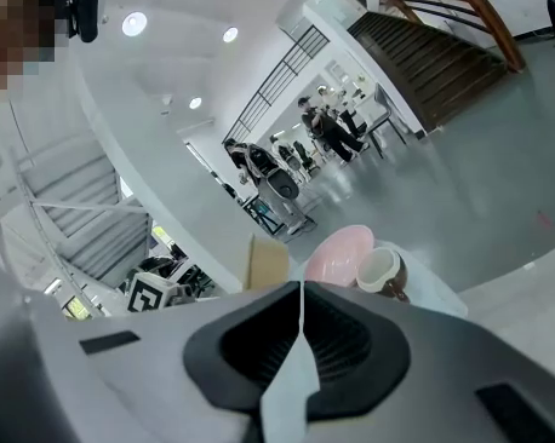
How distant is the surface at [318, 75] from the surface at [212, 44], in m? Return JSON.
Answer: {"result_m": 3.575}
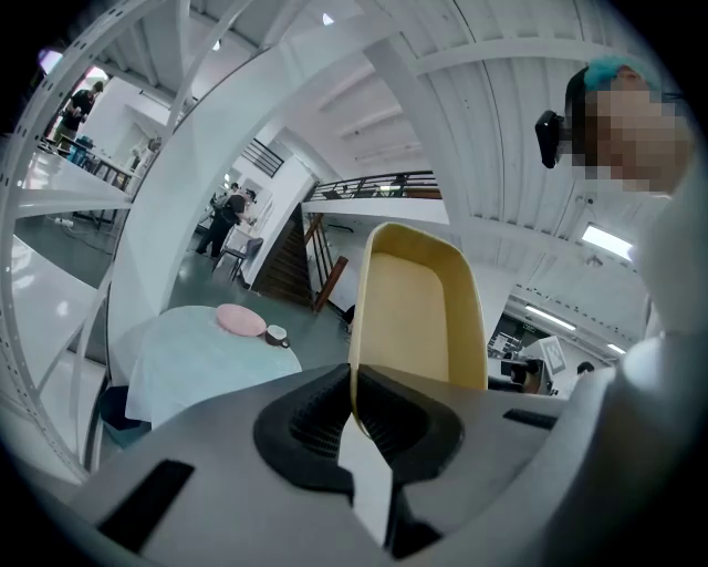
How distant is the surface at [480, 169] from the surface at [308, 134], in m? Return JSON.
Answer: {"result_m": 6.351}
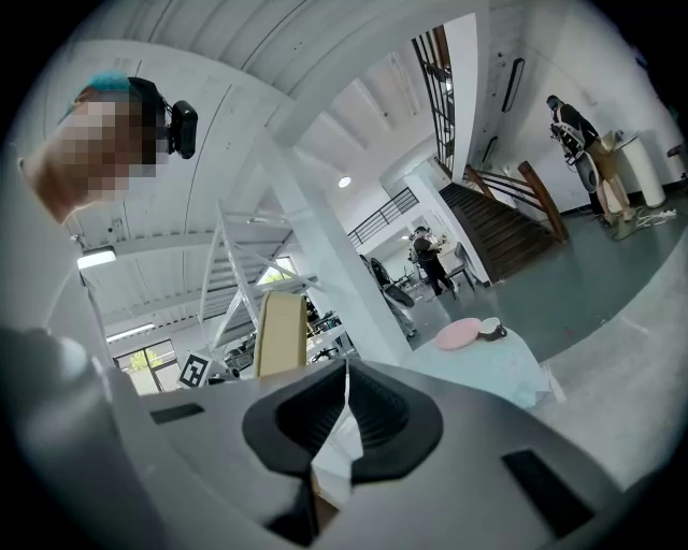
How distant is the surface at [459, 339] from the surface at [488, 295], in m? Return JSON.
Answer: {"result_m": 1.747}
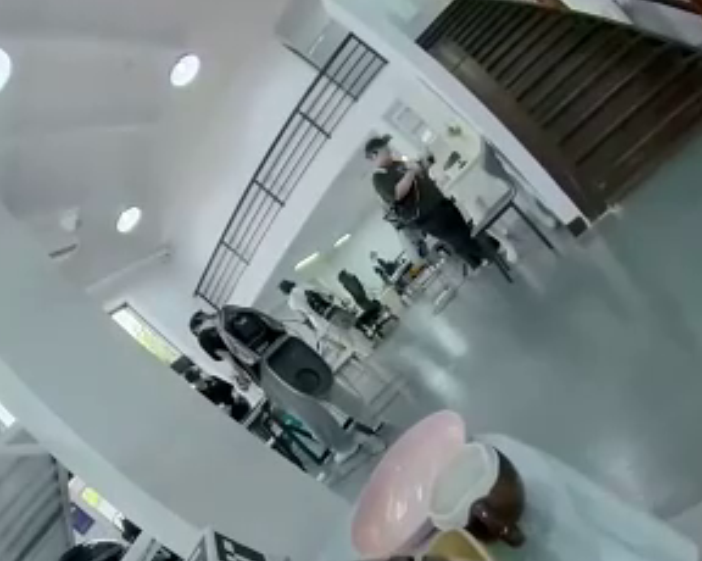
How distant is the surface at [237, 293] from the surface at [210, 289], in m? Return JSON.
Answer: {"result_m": 0.580}
